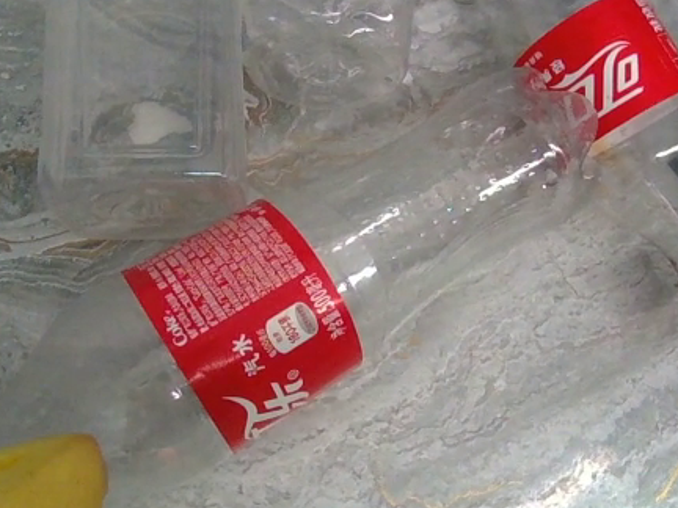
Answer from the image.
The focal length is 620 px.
In order to align with the red-capped bottle @ (626, 77), should the arm translate left or right?
[1] right [2] left
1
In order to align with the green-capped bottle @ (140, 30), should the arm translate left or right?
[1] right [2] left
2
In order to align with the red-labelled bottle @ (242, 328), should the arm translate left or right?
[1] left [2] right
1
At what distance from the camera does the red-labelled bottle @ (242, 328) appear?
[1] 15.8 cm [2] 32.0 cm [3] 64.8 cm [4] 7.8 cm
1
Please report the up or down distance, in the wrist camera image, between the gripper's pointing line and the red-capped bottle @ (626, 77).
[1] up by 2.7 cm [2] down by 2.7 cm
1
